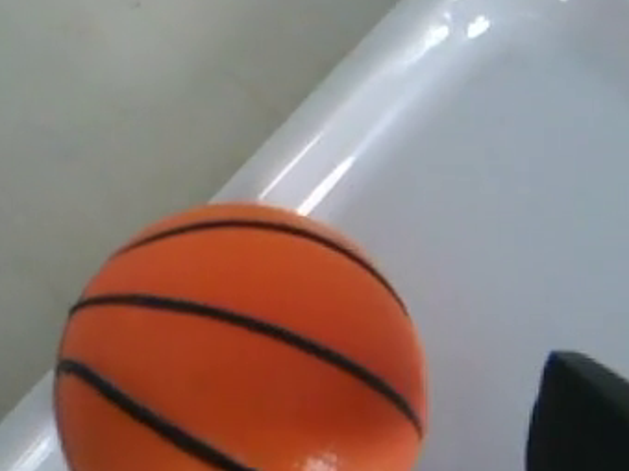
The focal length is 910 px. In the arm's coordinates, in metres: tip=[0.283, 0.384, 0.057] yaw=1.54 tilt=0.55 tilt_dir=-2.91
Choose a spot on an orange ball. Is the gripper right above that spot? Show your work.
Orange ball: pixel (241, 392)
Going straight down, the gripper lands at: (213, 418)
Offset right in the picture ≈ 0.004 m
Offset up in the picture ≈ 0.004 m
Picture right, in the arm's axes = (cos(yaw), sin(yaw)) = (cos(1.54), sin(1.54)) = (0.031, 1.000)
Picture up, in the arm's axes = (-sin(yaw), cos(yaw)) = (-1.000, 0.031)
Move = offset right · picture right + offset up · picture up = 0.004 · (0.031, 1.000) + 0.004 · (-1.000, 0.031) = (-0.004, 0.004) m
Goal = tip + move = (0.283, 0.384) + (-0.004, 0.004) = (0.279, 0.388) m
Length of the move = √((-0.004)² + 0.004²) = 0.006 m
Lined up (within 0.02 m)? 0.006 < 0.02, so yes
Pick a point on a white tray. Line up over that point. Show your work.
White tray: pixel (589, 181)
Going straight down, the gripper lands at: (213, 418)
Offset right in the picture ≈ 0.068 m
Offset up in the picture ≈ 0.044 m
Picture right, in the arm's axes = (cos(yaw), sin(yaw)) = (cos(1.54), sin(1.54)) = (0.031, 1.000)
Picture up, in the arm's axes = (-sin(yaw), cos(yaw)) = (-1.000, 0.031)
Move = offset right · picture right + offset up · picture up = 0.068 · (0.031, 1.000) + 0.044 · (-1.000, 0.031) = (-0.042, 0.069) m
Goal = tip + move = (0.283, 0.384) + (-0.042, 0.069) = (0.241, 0.453) m
Length of the move = √((-0.042)² + 0.069²) = 0.081 m
Lined up before the move (within 0.02 m)? 0.081 ≥ 0.02, so no
